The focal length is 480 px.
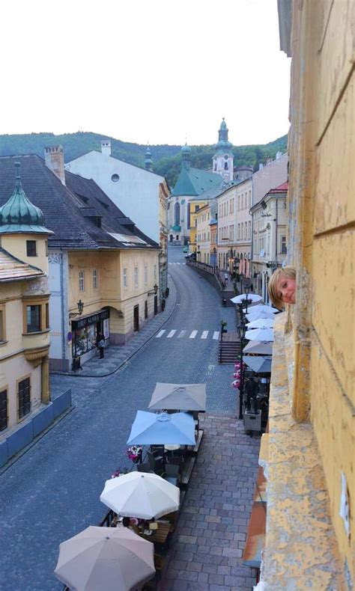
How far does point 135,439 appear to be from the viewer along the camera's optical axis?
45.4ft

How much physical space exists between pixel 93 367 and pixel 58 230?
7.90 meters

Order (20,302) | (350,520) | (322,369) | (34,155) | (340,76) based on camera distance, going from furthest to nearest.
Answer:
1. (34,155)
2. (20,302)
3. (322,369)
4. (340,76)
5. (350,520)

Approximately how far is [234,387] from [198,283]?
148 feet

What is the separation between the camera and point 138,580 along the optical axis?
8.65m

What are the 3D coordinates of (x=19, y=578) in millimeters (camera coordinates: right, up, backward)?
(-3355, -6032, -10141)

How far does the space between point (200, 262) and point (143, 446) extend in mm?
63163

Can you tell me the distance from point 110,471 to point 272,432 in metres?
12.8

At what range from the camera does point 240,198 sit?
53469 millimetres

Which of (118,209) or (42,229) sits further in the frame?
(118,209)

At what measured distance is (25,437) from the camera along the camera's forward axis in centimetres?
1648

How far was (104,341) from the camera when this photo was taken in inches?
1192

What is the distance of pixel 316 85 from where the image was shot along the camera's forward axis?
2941 millimetres

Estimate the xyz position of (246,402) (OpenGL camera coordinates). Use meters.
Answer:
(2.71, -4.22, -18.84)

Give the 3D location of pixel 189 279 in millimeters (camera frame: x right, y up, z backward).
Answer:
(1848, 2407, -71250)

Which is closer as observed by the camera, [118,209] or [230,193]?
[118,209]

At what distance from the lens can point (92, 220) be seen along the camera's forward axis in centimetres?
3089

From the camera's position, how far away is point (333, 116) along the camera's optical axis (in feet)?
6.98

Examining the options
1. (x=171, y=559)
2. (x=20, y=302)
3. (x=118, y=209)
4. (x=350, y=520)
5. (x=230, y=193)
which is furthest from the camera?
(x=230, y=193)

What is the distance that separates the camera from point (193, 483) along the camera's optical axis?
45.5ft

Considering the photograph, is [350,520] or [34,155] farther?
[34,155]

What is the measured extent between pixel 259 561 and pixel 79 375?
17.9 m

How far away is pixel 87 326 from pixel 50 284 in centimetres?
389
